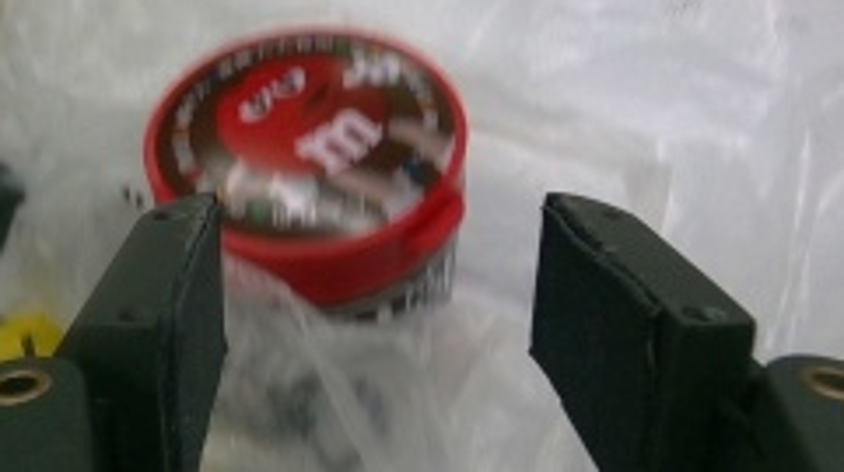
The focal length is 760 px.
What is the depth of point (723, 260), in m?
0.21
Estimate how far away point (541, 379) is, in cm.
18.9
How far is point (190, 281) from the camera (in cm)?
8.2
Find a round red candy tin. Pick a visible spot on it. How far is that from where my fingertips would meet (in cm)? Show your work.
Where the fingertips would meet: at (398, 274), depth ≈ 11.2 cm
Round red candy tin: at (306, 127), depth ≈ 14.8 cm
Forward = object depth − fingertip depth = 14.8 − 11.2 = 3.6 cm
Right of the fingertips ≈ -1.5 cm
Down from the fingertips ≈ -2.6 cm
Straight-line distance = √(forward² + right² + down²) = √(3.6² + (-1.5)² + (-2.6)²) = 4.7 cm
